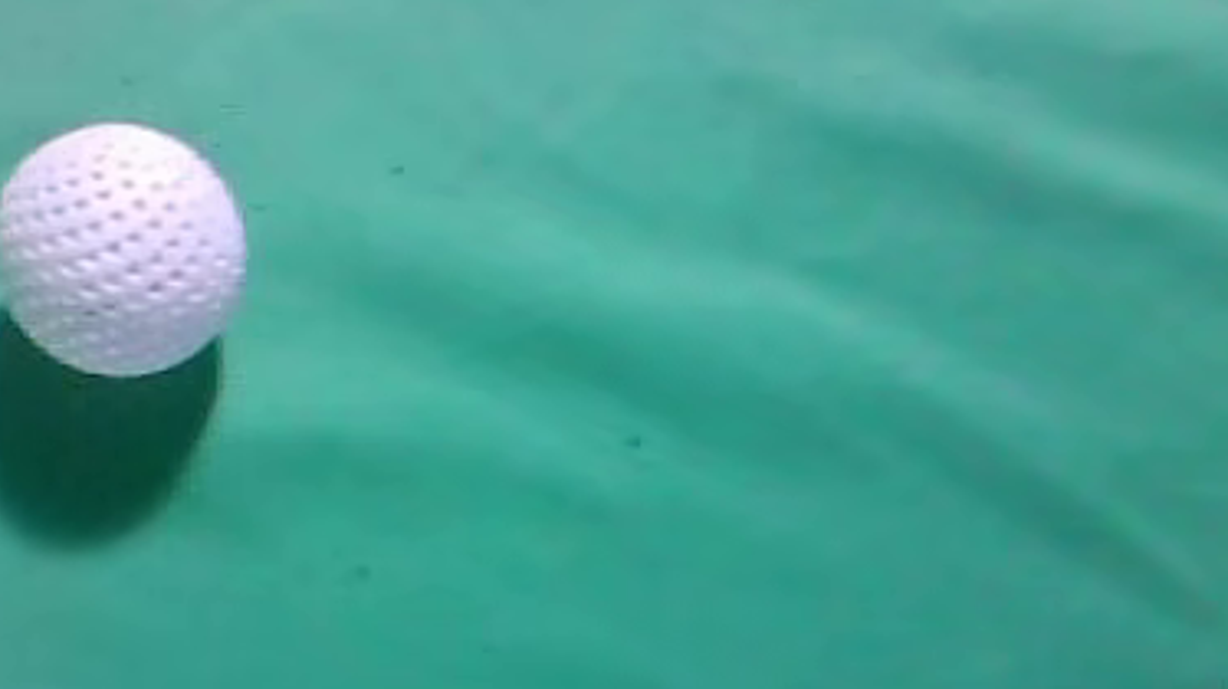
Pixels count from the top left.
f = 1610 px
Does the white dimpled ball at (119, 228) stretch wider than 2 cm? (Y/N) Y
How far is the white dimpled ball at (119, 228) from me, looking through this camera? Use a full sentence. The white dimpled ball at (119, 228) appears at a camera distance of 242 mm.
